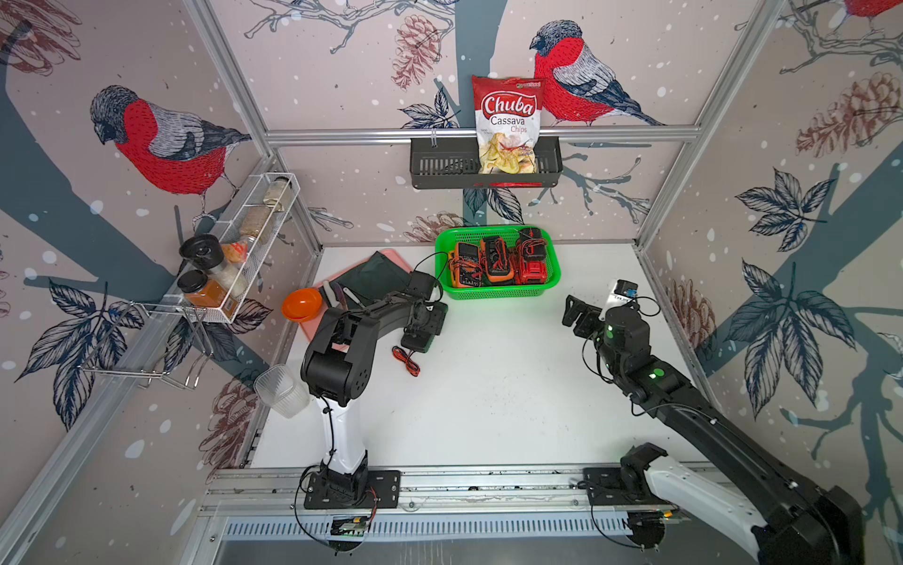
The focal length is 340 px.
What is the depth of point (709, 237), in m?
0.941
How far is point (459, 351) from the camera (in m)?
0.967
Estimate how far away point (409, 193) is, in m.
1.134
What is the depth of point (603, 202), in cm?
118.2
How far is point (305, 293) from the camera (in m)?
1.026
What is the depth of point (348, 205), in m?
1.166
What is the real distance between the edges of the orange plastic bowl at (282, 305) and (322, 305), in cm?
11.1
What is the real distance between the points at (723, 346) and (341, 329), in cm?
95.7
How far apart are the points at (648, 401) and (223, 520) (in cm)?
88.0
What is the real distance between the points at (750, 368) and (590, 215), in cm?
63.3
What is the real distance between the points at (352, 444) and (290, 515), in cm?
28.1
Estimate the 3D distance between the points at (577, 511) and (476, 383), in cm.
34.8
